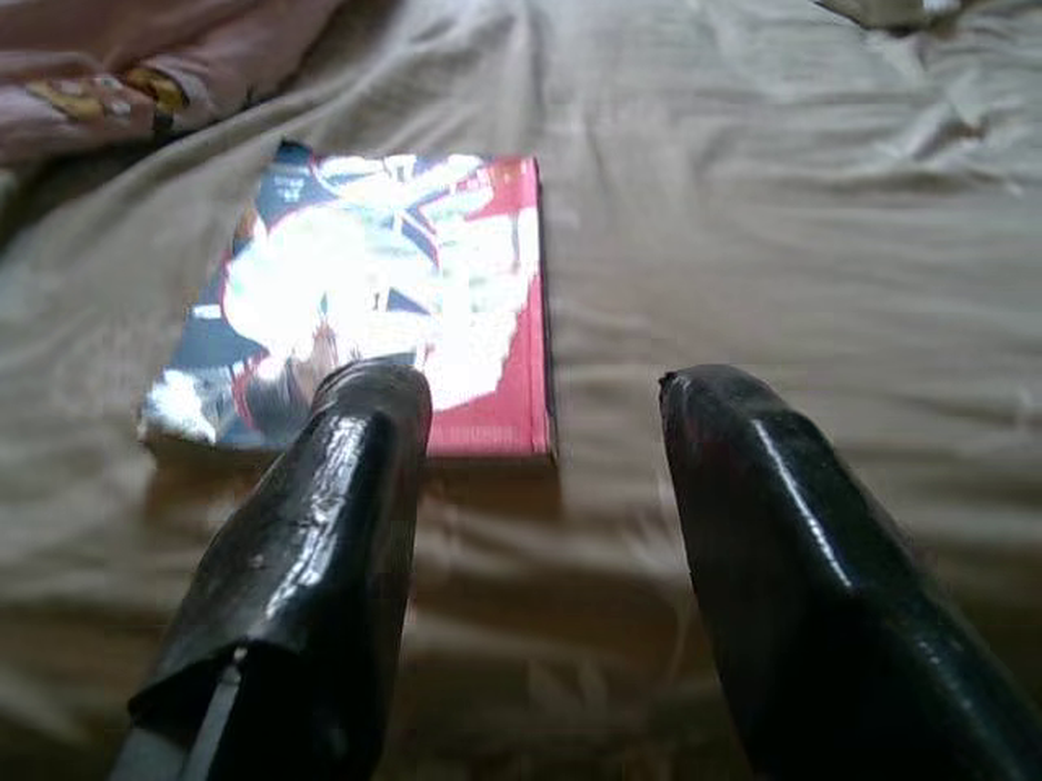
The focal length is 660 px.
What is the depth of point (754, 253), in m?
0.35
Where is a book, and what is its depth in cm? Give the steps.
Pixel: (402, 259)
Endpoints: (199, 296), (542, 304)
Size in pixels = sqrt((542 - 199)^2 + (304 - 296)^2) = 343 px
Actual size: about 15.1 cm
Depth = focal length * actual size / size in pixels = 660 * 15.1 / 343 = 29.1 cm
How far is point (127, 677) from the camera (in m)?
0.22
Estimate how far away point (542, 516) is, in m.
0.24
